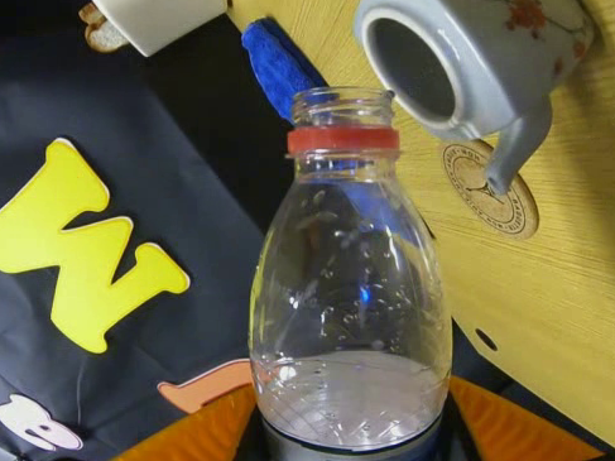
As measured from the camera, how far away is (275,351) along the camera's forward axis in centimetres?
10.0

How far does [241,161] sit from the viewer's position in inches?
23.69

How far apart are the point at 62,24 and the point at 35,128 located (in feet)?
0.677

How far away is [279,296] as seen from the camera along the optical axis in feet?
0.327

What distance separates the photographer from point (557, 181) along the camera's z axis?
8.28 inches

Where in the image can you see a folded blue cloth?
[282,63]

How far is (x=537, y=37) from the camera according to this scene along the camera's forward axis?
9.8 cm

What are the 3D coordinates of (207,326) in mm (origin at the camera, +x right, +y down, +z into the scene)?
(-176, 189, 665)

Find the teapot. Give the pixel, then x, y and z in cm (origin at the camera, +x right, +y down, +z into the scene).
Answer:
(467, 38), at (4.4, -6.2, 9.5)

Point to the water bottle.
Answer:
(351, 310)

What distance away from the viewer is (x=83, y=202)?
585mm

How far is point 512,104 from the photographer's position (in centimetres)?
10.3

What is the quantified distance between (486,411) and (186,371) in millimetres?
696

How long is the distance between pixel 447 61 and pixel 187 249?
0.579 m

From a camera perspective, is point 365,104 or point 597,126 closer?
point 365,104

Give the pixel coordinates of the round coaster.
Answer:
[480, 195]

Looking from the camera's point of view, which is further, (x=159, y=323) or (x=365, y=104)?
(x=159, y=323)

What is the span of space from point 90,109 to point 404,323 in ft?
2.107

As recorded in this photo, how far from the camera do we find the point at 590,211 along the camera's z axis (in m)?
0.198

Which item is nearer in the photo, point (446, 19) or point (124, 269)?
point (446, 19)

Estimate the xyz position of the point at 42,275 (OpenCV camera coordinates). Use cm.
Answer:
(-48.2, 9.7, 60.4)
